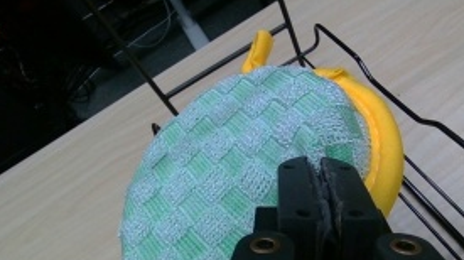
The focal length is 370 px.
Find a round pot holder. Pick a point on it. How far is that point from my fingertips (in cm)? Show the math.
Where the fingertips would meet: pixel (314, 195), depth ≈ 11.4 cm
Round pot holder: pixel (279, 113), depth ≈ 13.2 cm
Forward = object depth - fingertip depth = 13.2 - 11.4 = 1.8 cm
Right of the fingertips ≈ -1.1 cm
Down from the fingertips ≈ -2.8 cm
Straight-line distance = √(forward² + right² + down²) = √(1.8² + (-1.1)² + (-2.8)²) = 3.5 cm
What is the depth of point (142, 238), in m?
0.12
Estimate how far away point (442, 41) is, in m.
0.29
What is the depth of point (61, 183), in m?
0.35
